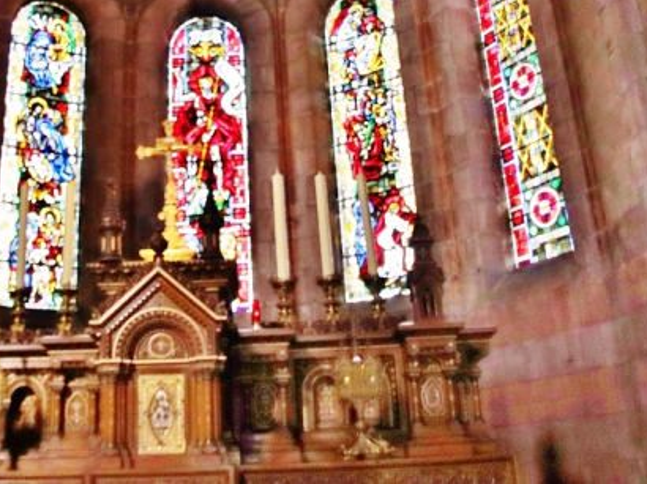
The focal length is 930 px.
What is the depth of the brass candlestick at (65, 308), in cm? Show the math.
Endpoints: (68, 288), (66, 334)
Physical size ~ 31.3 cm
Size in the image = sqrt((68 - 66)**2 + (334 - 288)**2) = 46 px
Distance = focal length * physical size / size in the image = 930 * 31.3 / 46 = 632.8 cm
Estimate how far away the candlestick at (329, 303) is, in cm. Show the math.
Endpoints: (328, 277), (337, 323)
Physical size ~ 31.2 cm
Size in the image = sqrt((337 - 328)**2 + (323 - 277)**2) = 47 px
Distance = focal length * physical size / size in the image = 930 * 31.2 / 47 = 617.4 cm
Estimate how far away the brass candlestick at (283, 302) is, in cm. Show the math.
Endpoints: (282, 280), (285, 326)
Physical size ~ 30.7 cm
Size in the image = sqrt((285 - 282)**2 + (326 - 280)**2) = 46 px
Distance = focal length * physical size / size in the image = 930 * 30.7 / 46 = 620.7 cm
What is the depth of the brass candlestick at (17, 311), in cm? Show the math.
Endpoints: (19, 287), (18, 341)
Physical size ~ 36.1 cm
Size in the image = sqrt((19 - 18)**2 + (341 - 287)**2) = 54 px
Distance = focal length * physical size / size in the image = 930 * 36.1 / 54 = 621.7 cm
